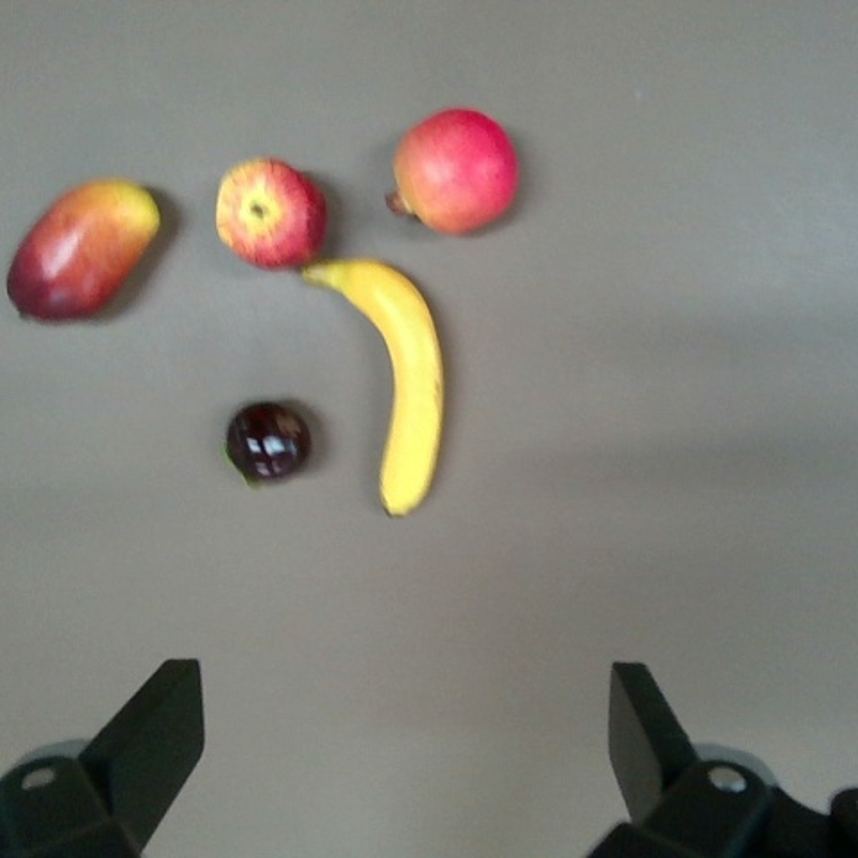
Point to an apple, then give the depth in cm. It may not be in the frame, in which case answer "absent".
(x=269, y=210), 43.5 cm
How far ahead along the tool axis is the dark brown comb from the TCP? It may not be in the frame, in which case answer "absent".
absent
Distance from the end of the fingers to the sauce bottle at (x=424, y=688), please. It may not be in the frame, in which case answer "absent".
absent
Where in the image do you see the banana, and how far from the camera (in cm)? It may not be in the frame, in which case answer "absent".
(x=401, y=378), 48.2 cm
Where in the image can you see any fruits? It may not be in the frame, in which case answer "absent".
(x=410, y=447)
